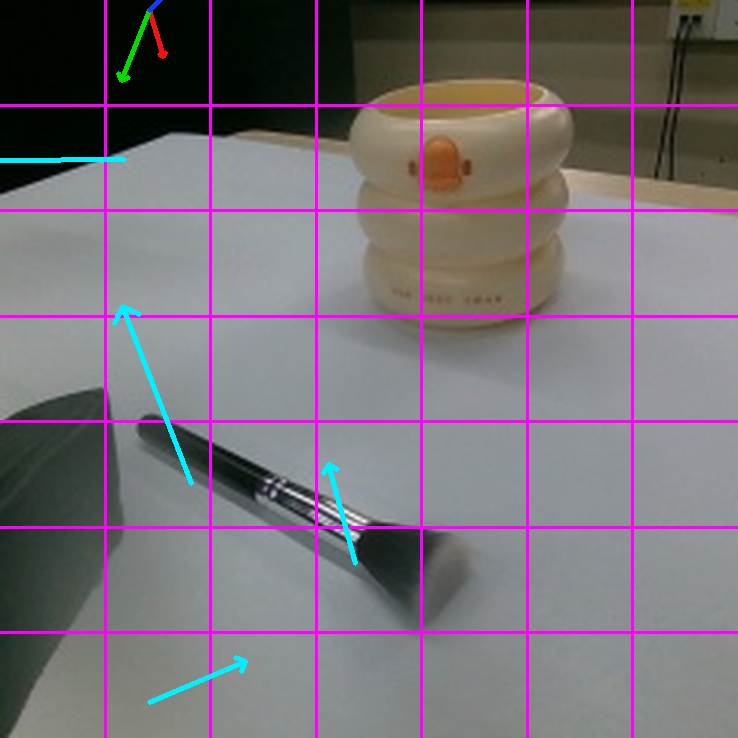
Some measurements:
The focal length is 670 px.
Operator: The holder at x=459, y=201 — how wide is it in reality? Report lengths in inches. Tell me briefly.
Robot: Just about 3.8 in.
